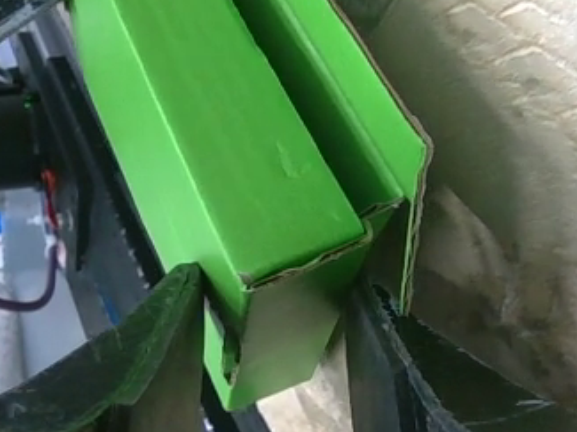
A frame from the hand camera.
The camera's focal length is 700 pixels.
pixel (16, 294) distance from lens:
0.801 metres
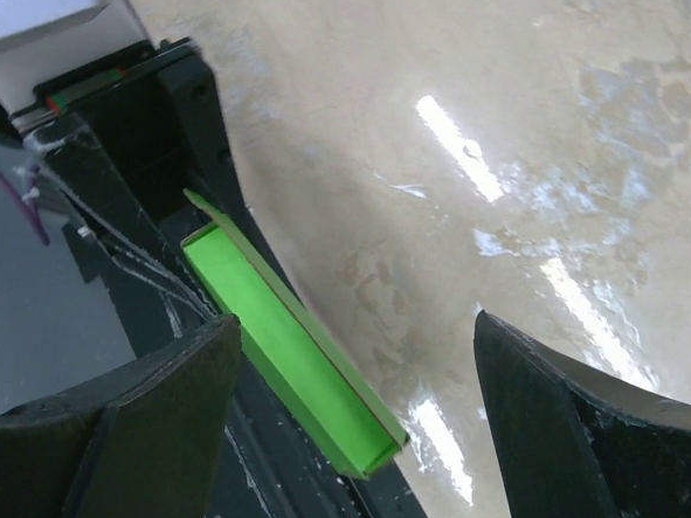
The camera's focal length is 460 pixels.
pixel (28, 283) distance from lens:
0.448 metres
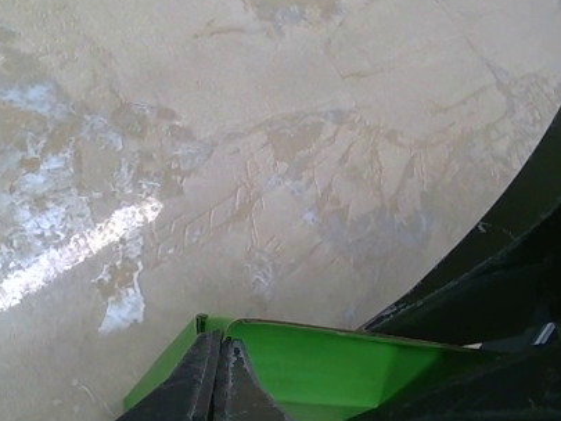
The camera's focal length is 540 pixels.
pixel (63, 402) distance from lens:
0.198 metres
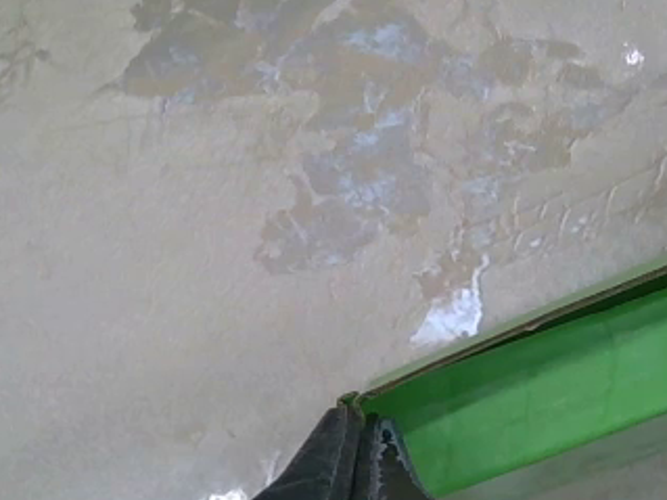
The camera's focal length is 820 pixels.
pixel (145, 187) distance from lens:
0.277 metres
